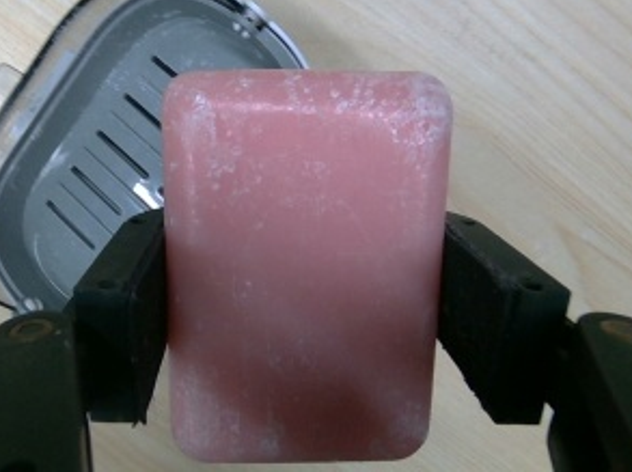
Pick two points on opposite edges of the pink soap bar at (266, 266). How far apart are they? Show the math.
Physical size: about 4.8 cm
Endpoints: (169, 266), (438, 266)
Size in the image = 438 - 169 = 269 px
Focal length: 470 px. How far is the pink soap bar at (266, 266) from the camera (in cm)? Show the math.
Depth = focal length * physical size / size in the image = 470 * 4.8 / 269 = 8.4 cm
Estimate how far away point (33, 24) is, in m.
0.185
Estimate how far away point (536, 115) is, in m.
0.190
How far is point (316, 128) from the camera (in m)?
0.077
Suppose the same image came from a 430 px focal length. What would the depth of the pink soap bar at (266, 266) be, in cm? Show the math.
Depth = focal length * physical size / size in the image = 430 * 4.8 / 269 = 7.7 cm
